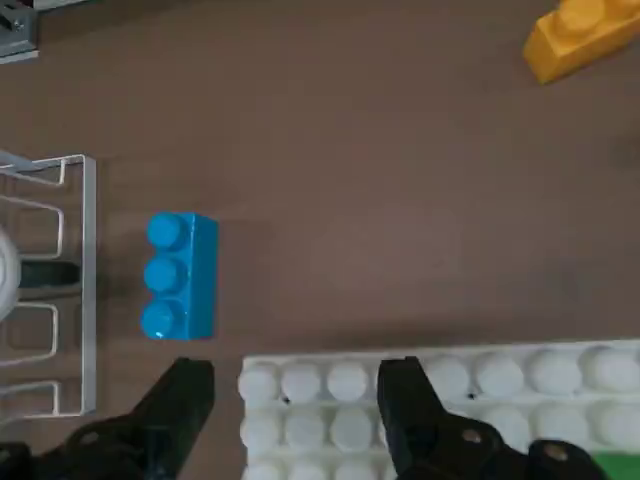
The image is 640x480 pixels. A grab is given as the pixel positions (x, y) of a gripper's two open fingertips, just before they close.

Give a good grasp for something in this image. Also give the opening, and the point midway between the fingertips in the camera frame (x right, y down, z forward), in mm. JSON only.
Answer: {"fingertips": [[141, 278], [228, 303]], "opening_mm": 77, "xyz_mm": [-107, 36, 298]}

